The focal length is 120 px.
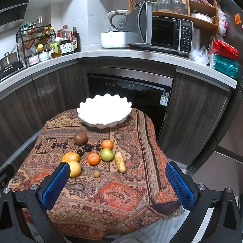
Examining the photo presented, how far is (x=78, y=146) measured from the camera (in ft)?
1.530

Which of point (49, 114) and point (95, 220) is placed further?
point (49, 114)

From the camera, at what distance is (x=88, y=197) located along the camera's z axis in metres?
0.292

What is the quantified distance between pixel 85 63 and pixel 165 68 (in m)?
0.545

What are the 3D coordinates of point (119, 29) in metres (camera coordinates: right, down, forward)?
(-0.015, -0.925, 0.886)

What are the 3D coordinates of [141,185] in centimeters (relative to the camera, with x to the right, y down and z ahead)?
(6.7, 20.9, 33.2)

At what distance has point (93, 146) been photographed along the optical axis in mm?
467

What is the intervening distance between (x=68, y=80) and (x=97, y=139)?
1.620 feet

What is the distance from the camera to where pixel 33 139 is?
1.866ft

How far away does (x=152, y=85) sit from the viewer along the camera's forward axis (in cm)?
61.1

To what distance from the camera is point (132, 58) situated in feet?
1.882

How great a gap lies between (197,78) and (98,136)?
56.7 cm

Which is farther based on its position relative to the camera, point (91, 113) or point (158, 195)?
point (91, 113)

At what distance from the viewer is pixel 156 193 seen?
30.6cm

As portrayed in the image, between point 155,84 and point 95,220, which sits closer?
point 95,220

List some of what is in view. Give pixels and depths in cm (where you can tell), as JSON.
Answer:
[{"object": "green apple", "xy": [107, 154], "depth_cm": 39.4}, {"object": "pale banana", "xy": [120, 164], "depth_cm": 37.7}, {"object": "microwave", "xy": [162, 34]}, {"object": "dark oven door", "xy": [131, 90], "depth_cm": 69.8}, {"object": "curved kitchen counter", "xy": [134, 56], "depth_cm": 53.3}, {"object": "empty white scalloped bowl", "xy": [104, 112], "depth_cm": 64.8}]

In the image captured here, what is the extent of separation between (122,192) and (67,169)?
0.929 ft

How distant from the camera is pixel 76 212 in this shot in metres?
0.250
